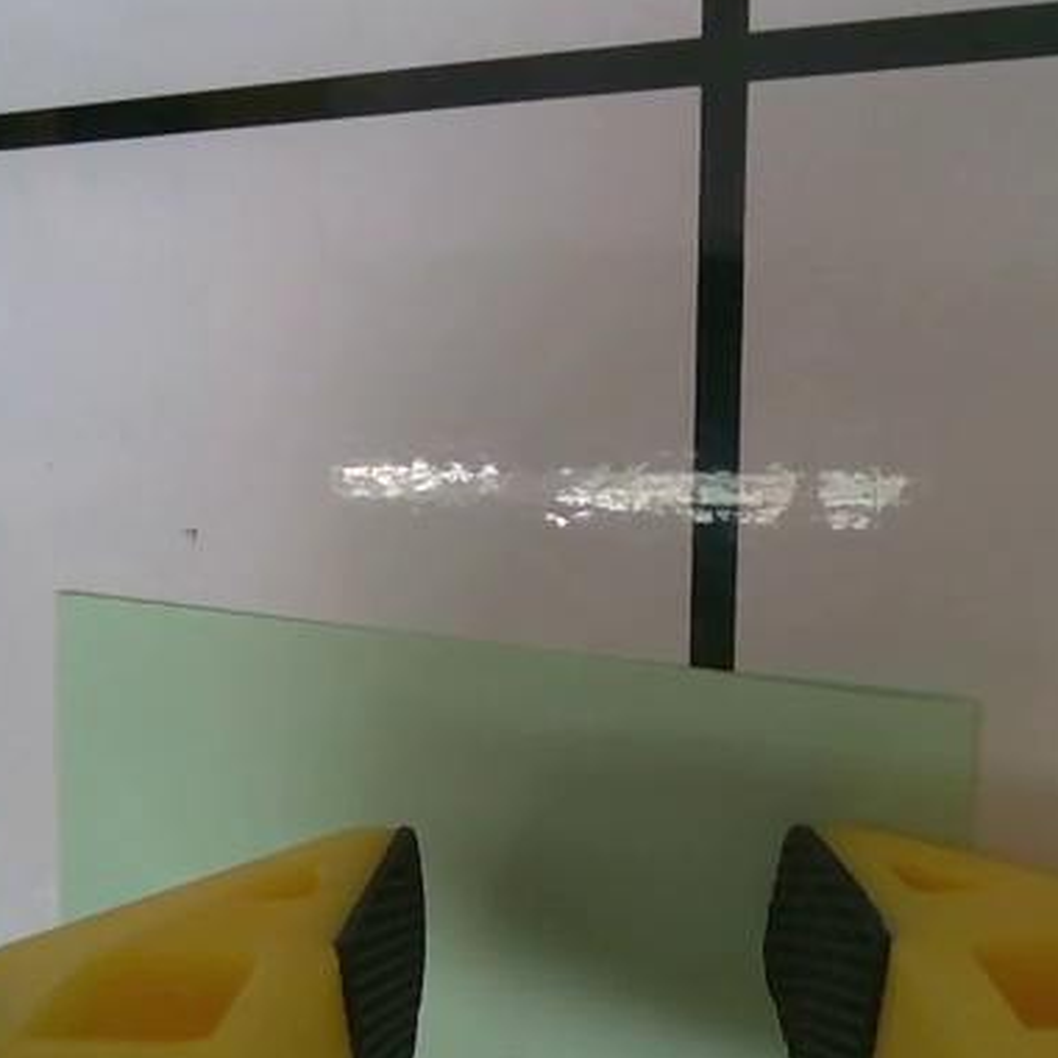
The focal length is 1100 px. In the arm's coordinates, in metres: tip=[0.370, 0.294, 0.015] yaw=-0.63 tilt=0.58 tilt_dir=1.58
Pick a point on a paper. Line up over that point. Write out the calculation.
Paper: at (535, 769)
Where the gripper would land: (629, 861)
Gap right in the image: about -0.009 m
Gap up in the image: about 0.007 m
Image right, in the arm's axes = (cos(yaw), sin(yaw)) = (cos(-0.63), sin(-0.63)) = (0.808, -0.589)
Image up, in the arm's axes = (-sin(yaw), cos(yaw)) = (0.589, 0.808)
Move = gap right * image right + gap up * image up = -0.009 * (0.808, -0.589) + 0.007 * (0.589, 0.808) = (-0.003, 0.011) m
New position = tip + move = (0.370, 0.294) + (-0.003, 0.011) = (0.367, 0.305) m
Length of the move = sqrt((-0.003)^2 + 0.011^2) = 0.011 m
Lined up before the move (within 0.02 m)? 0.011 < 0.02, so yes
